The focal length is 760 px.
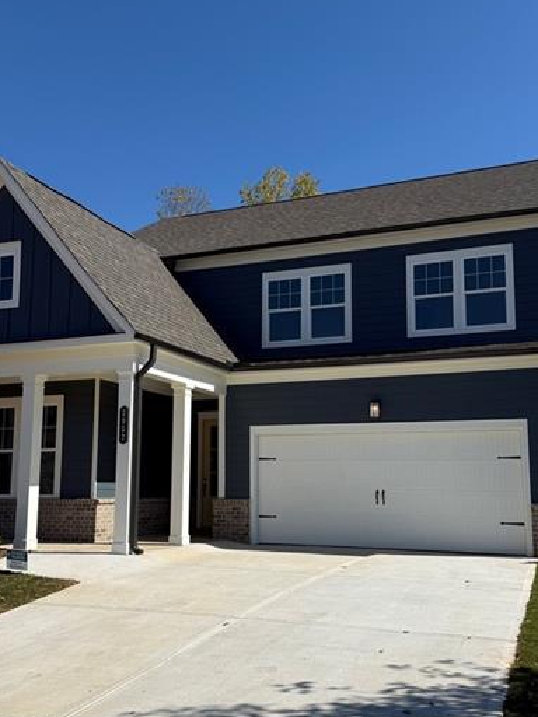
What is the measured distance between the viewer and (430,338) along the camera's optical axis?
16085mm

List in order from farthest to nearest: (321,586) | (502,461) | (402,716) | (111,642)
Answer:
1. (502,461)
2. (321,586)
3. (111,642)
4. (402,716)

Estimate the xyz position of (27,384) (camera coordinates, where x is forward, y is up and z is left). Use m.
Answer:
(13.94, -0.48, 4.48)

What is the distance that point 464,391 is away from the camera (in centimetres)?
1489

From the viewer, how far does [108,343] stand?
13.0 metres

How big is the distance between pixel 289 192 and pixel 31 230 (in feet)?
74.8

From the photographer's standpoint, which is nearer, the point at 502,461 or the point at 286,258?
the point at 502,461

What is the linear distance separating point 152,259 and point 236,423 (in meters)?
4.72

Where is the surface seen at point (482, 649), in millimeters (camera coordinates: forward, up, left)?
(7315, -2798, -2053)

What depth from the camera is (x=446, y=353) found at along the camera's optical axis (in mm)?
14924

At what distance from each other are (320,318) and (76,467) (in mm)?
6252

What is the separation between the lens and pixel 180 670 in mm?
6735

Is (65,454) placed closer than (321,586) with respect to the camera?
No

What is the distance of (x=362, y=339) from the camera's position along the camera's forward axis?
16661mm

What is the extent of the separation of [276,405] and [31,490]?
17.9 ft

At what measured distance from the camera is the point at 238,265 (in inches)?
716

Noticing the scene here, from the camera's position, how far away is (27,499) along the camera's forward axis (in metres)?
13.2

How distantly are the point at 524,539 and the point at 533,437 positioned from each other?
6.20 feet

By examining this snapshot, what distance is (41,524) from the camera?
15.3 meters

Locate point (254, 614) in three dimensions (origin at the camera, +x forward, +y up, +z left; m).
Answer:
(8.73, -2.97, 0.17)

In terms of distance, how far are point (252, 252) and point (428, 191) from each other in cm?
449

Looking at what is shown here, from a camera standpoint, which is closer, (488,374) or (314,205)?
(488,374)

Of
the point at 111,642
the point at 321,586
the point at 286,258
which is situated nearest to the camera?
the point at 111,642
